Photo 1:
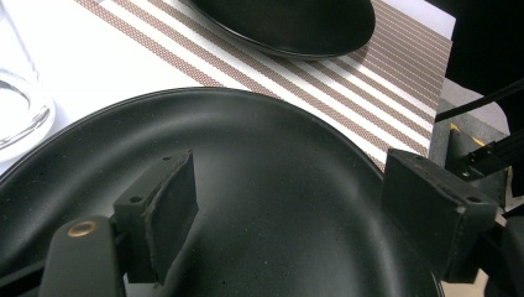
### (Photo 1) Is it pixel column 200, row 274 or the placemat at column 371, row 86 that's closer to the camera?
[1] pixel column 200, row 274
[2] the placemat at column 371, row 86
1

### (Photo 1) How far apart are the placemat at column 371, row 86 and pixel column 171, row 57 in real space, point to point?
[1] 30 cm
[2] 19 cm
2

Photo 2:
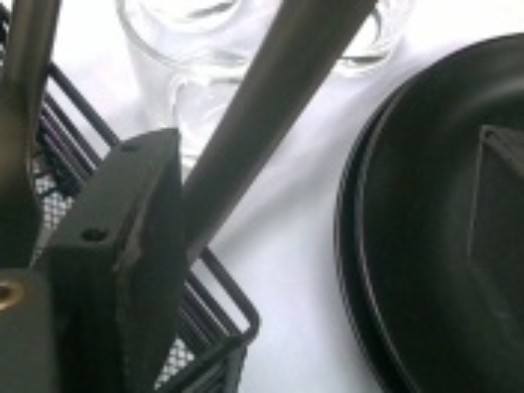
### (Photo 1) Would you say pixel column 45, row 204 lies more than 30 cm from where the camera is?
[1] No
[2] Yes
1

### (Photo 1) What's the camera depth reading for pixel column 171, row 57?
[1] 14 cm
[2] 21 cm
2

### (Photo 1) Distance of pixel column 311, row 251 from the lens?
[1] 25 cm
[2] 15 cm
2

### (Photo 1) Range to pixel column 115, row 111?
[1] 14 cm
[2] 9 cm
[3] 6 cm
1

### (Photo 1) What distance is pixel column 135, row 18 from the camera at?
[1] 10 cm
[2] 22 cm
2

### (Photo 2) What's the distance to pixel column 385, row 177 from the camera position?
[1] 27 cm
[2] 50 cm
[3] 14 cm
1

